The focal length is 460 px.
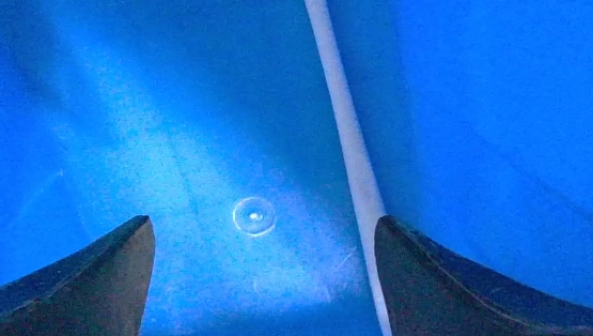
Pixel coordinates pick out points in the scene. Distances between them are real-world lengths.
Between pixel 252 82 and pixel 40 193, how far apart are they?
81 millimetres

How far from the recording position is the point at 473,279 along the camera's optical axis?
0.308ft

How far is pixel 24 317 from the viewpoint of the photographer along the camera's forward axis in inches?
2.68

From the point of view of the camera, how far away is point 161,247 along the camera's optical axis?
0.587 ft

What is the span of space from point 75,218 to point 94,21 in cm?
7.2

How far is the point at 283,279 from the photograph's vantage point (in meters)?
0.190

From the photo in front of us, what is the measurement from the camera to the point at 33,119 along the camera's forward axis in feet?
0.485

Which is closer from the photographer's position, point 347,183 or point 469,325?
point 469,325

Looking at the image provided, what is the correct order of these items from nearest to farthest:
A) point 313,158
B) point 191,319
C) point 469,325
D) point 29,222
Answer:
point 469,325 < point 29,222 < point 313,158 < point 191,319

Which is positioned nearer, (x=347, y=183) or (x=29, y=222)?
(x=29, y=222)

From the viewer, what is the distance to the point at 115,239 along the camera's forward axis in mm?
116

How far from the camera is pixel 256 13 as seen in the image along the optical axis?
0.483 feet

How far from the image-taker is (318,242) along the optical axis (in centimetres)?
18.4

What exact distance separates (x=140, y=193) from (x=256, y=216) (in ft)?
0.148

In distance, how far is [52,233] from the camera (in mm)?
152

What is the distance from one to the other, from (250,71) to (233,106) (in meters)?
0.014

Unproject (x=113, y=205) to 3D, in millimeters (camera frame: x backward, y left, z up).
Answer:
(-170, 69, -14)

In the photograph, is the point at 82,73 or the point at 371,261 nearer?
the point at 82,73

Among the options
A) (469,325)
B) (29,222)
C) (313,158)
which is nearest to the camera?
(469,325)

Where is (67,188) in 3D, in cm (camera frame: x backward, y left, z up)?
(-16.4, 8.4, -0.8)

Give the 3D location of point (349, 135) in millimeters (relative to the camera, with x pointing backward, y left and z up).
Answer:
(-167, -19, 12)

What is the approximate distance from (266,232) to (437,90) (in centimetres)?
8.2

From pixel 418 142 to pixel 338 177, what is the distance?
0.031m
